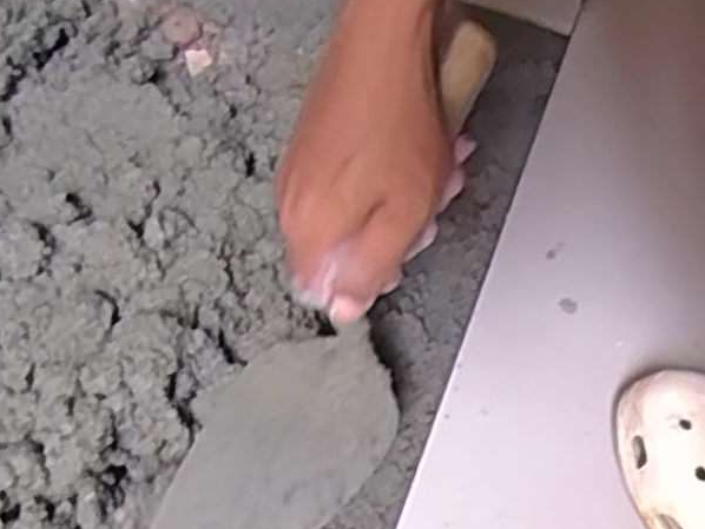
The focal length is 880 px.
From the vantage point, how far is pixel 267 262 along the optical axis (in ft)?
1.655

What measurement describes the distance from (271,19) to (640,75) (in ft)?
0.843

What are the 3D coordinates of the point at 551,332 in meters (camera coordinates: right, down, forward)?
(0.109, 0.037, 0.481)

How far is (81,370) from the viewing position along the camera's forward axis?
45.0cm

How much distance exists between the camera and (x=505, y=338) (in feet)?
1.566

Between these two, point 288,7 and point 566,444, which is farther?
point 288,7

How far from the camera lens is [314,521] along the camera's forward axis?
0.387m

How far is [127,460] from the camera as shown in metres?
0.446

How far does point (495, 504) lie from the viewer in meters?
0.426

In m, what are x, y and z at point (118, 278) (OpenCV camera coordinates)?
(-0.126, 0.008, 0.478)

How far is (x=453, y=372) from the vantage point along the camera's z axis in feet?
1.520

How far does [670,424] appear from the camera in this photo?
408 millimetres

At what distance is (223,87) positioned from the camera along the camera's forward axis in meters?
0.592

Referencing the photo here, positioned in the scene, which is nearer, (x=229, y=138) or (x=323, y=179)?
(x=323, y=179)

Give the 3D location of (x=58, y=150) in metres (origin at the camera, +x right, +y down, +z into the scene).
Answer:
(-0.176, -0.068, 0.533)

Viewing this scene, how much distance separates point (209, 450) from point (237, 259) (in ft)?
0.389

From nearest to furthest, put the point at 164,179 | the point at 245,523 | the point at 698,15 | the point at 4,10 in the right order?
the point at 245,523 → the point at 164,179 → the point at 4,10 → the point at 698,15

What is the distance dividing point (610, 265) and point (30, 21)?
0.389 metres

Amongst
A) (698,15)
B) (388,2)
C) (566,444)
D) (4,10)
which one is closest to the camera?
(388,2)

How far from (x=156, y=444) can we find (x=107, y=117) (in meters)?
0.215

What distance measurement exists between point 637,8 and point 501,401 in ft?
1.110

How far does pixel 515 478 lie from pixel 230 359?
0.521 feet

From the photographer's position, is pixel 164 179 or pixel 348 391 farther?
pixel 164 179
